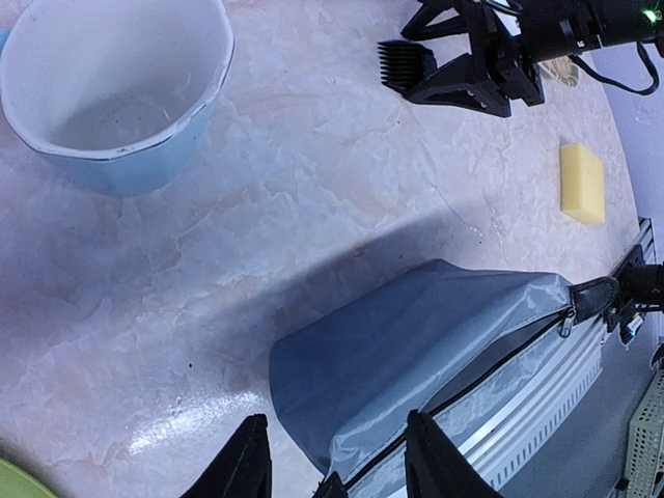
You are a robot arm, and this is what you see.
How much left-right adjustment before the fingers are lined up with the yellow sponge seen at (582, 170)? 0.287 m right, approximately.
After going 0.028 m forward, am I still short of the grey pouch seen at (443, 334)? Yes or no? yes
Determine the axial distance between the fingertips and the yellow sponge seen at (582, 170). 0.289 m.
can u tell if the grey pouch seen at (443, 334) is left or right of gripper Should be right.
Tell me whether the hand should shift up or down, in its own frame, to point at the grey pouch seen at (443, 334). It's down.
